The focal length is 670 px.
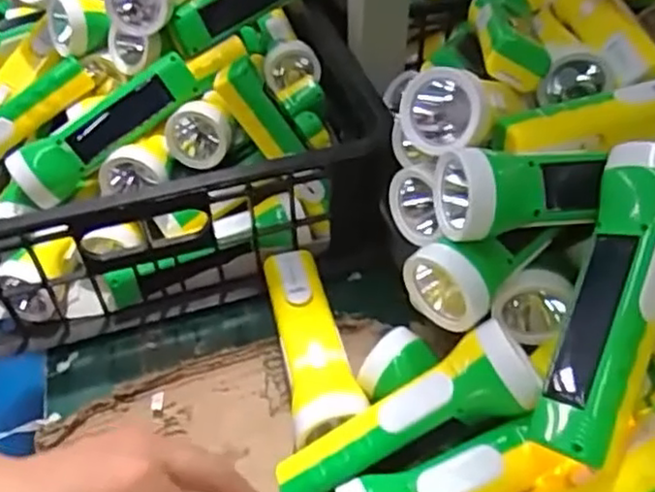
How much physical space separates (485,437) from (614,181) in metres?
0.159

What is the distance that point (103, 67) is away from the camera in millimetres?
609

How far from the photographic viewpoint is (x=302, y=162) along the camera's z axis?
47.9 centimetres

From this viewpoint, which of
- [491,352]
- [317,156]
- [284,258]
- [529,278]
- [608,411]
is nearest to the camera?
[608,411]

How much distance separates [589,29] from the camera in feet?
1.852

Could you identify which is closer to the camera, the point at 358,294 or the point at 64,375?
the point at 64,375

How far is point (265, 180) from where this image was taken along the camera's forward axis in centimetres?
49.2

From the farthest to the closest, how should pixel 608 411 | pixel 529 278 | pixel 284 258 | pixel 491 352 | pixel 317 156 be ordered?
pixel 284 258 > pixel 317 156 > pixel 529 278 > pixel 491 352 > pixel 608 411

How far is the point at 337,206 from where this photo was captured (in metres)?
0.531

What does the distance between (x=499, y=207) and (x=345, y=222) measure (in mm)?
174

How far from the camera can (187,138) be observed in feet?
1.809

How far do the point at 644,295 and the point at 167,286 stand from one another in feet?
1.140

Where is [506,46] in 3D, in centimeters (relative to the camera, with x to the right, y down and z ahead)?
(12.4, -14.0, 46.8)

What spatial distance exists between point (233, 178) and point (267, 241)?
83 mm

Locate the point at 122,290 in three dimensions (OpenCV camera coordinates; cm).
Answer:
(-16.1, 3.4, 52.6)

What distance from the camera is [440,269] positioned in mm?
404

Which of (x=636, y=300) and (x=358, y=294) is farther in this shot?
(x=358, y=294)

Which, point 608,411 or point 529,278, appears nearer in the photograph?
point 608,411

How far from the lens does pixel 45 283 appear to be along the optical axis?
1.604 ft

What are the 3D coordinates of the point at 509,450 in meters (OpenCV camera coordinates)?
(0.100, 0.112, 0.381)

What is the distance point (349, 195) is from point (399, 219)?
78 millimetres

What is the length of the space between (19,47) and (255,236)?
12.07 inches

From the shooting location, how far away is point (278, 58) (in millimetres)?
629
